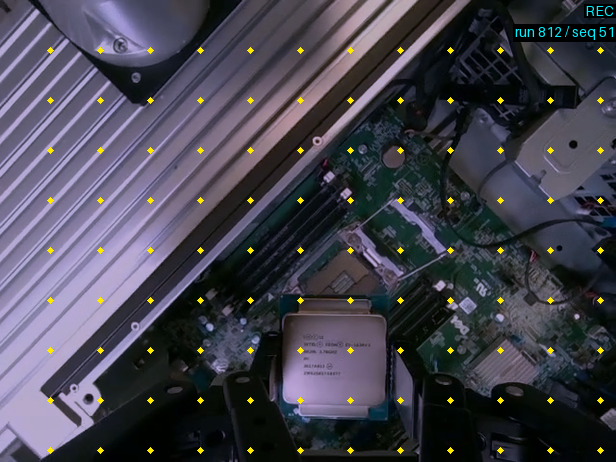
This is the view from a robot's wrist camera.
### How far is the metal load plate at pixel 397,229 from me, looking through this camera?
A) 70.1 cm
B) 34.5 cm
B

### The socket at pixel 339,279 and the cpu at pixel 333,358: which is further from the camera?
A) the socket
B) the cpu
A

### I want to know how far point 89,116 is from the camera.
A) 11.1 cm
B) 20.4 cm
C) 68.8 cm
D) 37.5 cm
D

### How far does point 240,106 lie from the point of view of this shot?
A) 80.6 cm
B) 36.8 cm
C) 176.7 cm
B

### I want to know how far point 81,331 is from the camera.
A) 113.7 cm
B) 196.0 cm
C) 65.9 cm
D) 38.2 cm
D

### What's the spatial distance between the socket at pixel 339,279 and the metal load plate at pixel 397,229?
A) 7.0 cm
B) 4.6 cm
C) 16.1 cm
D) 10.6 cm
A

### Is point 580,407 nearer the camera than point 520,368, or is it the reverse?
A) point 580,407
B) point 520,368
A

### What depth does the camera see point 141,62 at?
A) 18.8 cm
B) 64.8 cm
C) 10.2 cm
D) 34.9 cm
D

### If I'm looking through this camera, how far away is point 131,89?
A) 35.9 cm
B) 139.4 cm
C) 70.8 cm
A

